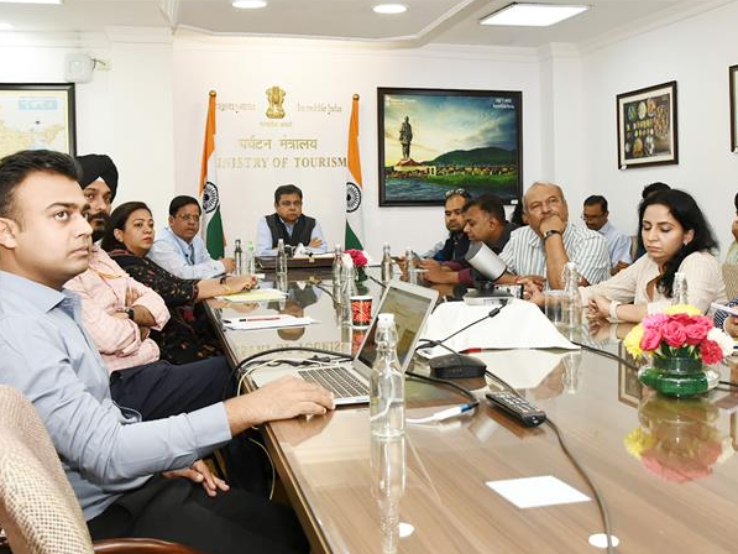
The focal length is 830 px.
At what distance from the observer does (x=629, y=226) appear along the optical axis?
752 cm

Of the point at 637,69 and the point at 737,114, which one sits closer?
the point at 737,114

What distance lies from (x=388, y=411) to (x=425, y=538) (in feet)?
1.55

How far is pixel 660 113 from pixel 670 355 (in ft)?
19.1

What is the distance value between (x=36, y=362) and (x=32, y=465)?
604 mm

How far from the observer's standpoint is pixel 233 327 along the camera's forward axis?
2923 millimetres

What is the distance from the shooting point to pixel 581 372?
199 centimetres

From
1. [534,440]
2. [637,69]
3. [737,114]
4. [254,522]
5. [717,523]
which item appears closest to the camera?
[717,523]

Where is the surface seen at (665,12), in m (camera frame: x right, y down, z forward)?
(2.47, -2.20, 6.80)

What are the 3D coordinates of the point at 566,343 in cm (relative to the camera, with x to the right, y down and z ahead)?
(56, 19, 233)

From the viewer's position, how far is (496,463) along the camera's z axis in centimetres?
130

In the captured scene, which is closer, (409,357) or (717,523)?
(717,523)

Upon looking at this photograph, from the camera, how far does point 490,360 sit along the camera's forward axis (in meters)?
2.15

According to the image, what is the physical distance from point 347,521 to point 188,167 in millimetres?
6900

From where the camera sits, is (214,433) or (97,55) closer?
(214,433)

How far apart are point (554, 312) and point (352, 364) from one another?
1163 millimetres

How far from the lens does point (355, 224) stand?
7.88 meters

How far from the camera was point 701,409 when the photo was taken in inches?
62.6

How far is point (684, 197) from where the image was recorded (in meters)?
2.99

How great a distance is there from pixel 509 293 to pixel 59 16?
16.5ft

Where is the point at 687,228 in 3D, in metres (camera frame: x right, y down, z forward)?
(1.17, -0.18, 3.00)

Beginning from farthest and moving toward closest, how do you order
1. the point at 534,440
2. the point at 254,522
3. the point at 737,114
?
the point at 737,114
the point at 254,522
the point at 534,440

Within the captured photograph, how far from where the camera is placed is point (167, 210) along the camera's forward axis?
720 cm
